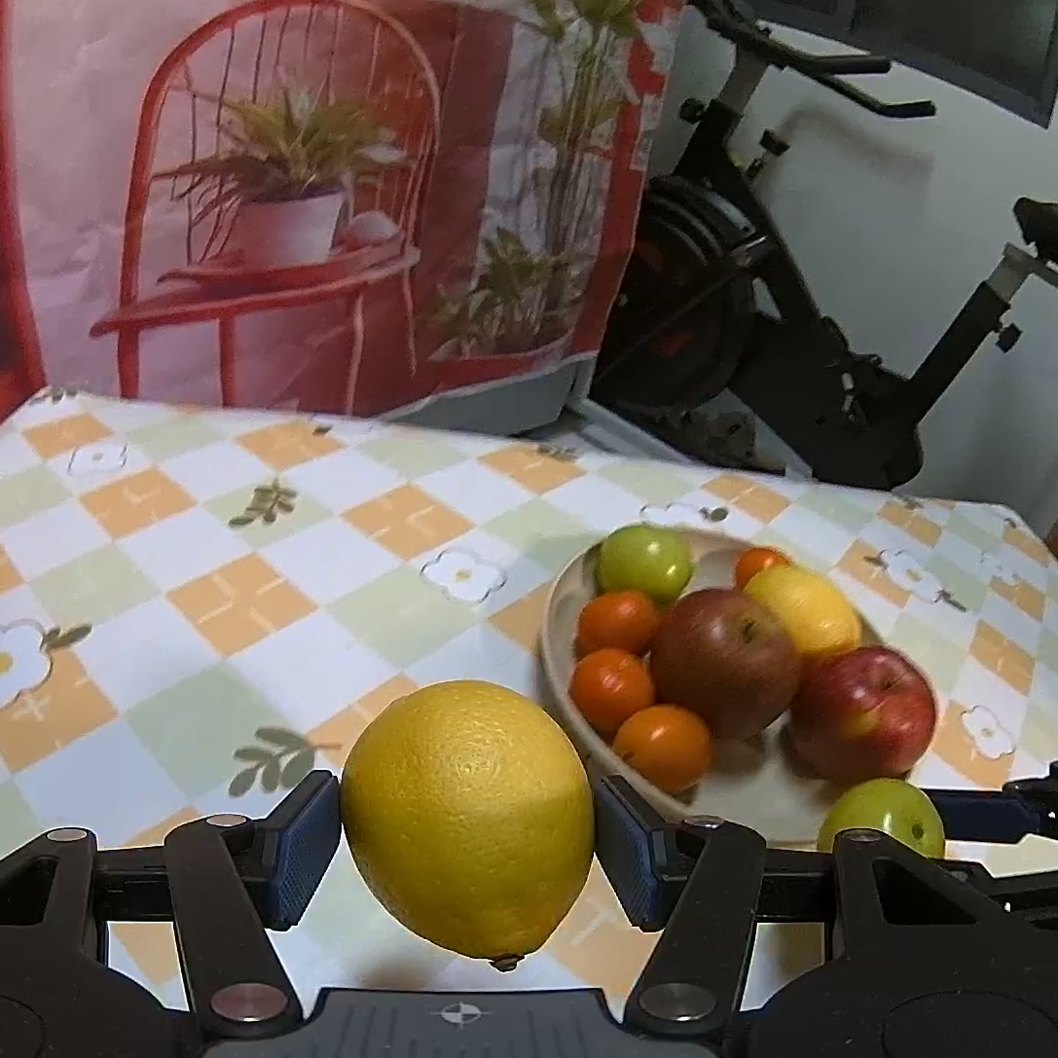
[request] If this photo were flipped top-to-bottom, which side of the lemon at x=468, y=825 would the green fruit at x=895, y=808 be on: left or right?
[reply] right
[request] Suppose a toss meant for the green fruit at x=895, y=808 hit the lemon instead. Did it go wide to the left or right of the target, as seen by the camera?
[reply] left
